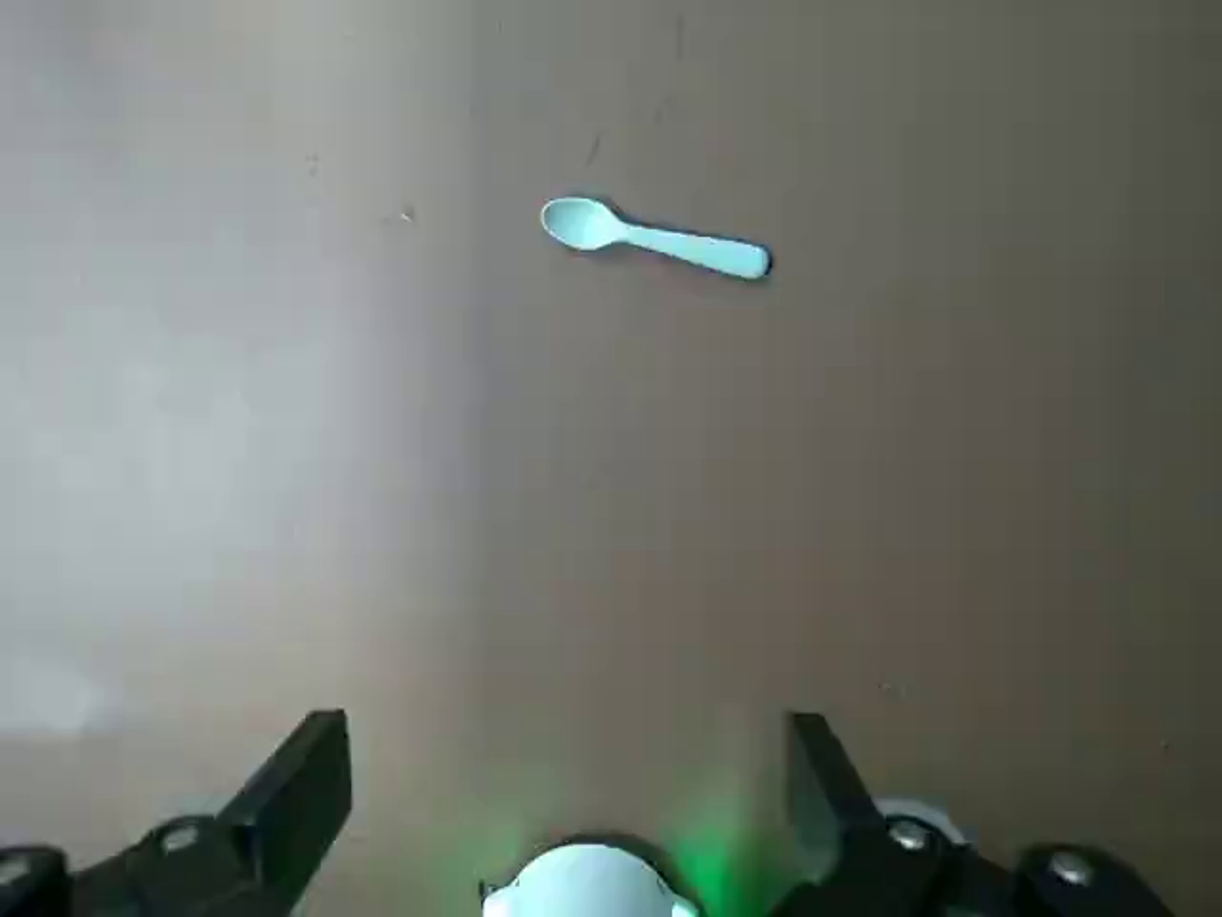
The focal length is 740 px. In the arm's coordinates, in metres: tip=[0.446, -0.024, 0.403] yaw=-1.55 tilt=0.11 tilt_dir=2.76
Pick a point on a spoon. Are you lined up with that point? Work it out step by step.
Spoon: at (583, 224)
Where the gripper would land: (627, 417)
Offset right in the image ≈ -0.029 m
Offset up in the image ≈ 0.136 m
Image right, in the arm's axes = (cos(yaw), sin(yaw)) = (cos(-1.55), sin(-1.55)) = (0.021, -1.000)
Image up, in the arm's axes = (-sin(yaw), cos(yaw)) = (1.000, 0.021)
Move = offset right × image right + offset up × image up = -0.029 × (0.021, -1.000) + 0.136 × (1.000, 0.021) = (0.135, 0.032) m
Target = tip + move = (0.446, -0.024) + (0.135, 0.032) = (0.581, 0.008) m
Distance to move = √(0.135² + 0.032²) = 0.139 m
Lined up (within 0.02 m)? 0.139 ≥ 0.02, so no
